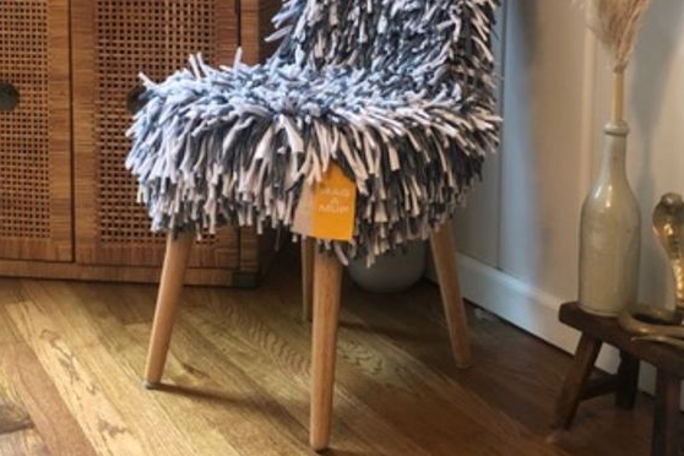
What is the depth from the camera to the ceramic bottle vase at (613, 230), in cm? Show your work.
Opposite edges: (615, 122), (606, 316)
Physical size across the line of sight ≈ 25.0 cm
Size in the image = √((615 − 606)² + (316 − 122)²) = 194 px
Focal length ≈ 950 px
Distance = focal length × physical size / size in the image = 950 × 25.0 / 194 = 122.4 cm
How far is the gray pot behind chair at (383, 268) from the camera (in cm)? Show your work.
Opposite edges: (348, 276), (427, 250)
Physical size across the line of sight ≈ 15.1 cm
Size in the image = √((427 − 348)² + (276 − 250)²) = 83 px
Distance = focal length × physical size / size in the image = 950 × 15.1 / 83 = 172.8 cm
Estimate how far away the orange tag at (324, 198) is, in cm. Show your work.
Opposite edges: (332, 164), (331, 241)
Physical size across the line of sight ≈ 9.0 cm
Size in the image = √((332 − 331)² + (241 − 164)²) = 77 px
Distance = focal length × physical size / size in the image = 950 × 9.0 / 77 = 111.0 cm
